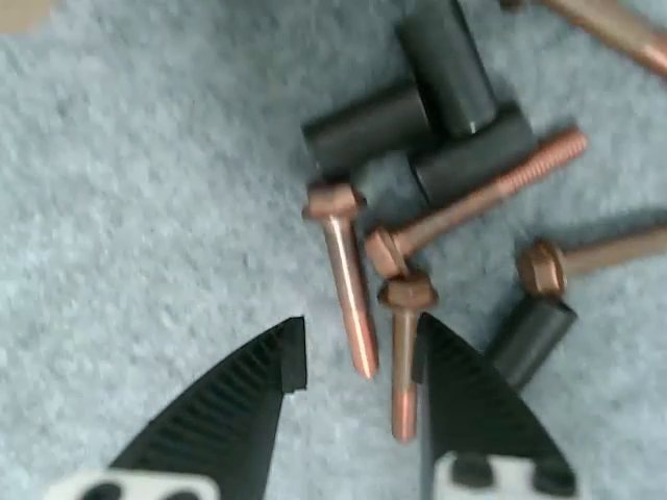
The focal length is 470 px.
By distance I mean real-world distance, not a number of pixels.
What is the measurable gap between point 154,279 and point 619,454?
0.20m

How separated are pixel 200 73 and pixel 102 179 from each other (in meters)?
0.05

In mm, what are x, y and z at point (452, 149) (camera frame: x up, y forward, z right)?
(29, 138, 35)

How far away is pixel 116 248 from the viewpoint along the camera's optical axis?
0.17m

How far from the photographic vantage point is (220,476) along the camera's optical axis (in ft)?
0.26

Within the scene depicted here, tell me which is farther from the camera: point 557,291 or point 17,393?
point 17,393

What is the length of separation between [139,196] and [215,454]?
102 mm

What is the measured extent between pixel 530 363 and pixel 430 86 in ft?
0.33

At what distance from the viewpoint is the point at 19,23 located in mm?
139

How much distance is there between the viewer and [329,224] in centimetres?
14.7

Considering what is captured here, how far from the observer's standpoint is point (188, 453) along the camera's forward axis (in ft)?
0.27

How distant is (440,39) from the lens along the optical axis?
0.13m

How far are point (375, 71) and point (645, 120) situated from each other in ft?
0.28

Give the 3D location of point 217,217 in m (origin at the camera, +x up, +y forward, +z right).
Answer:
(0.011, 0.161, -0.039)

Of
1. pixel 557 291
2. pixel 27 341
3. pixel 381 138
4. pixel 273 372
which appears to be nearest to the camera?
pixel 273 372

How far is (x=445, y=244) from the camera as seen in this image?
16.4 centimetres

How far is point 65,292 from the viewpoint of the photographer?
17.1 cm

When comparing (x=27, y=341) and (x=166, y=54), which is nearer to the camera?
(x=166, y=54)

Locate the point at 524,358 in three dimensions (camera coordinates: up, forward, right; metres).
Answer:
(-0.038, 0.163, 0.067)

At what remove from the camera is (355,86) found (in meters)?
0.14

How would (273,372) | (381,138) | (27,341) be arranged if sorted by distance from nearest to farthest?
(273,372) → (381,138) → (27,341)

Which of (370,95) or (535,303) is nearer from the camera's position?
(370,95)

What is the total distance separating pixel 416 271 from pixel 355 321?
27 mm
